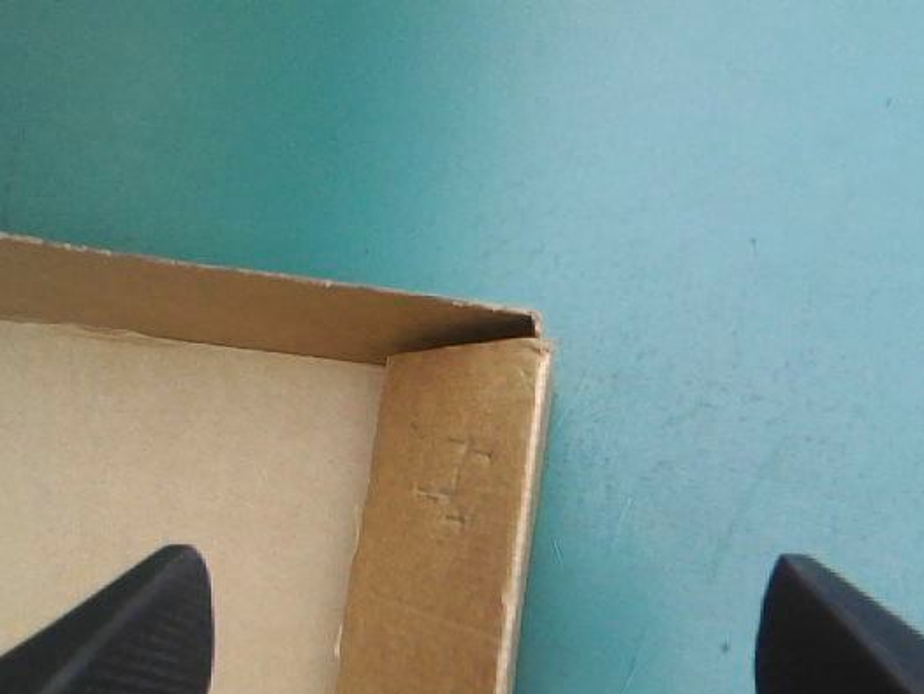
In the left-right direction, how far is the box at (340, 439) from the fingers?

6.0cm left

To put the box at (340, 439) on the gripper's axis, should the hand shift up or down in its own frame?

down

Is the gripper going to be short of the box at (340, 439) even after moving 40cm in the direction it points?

no

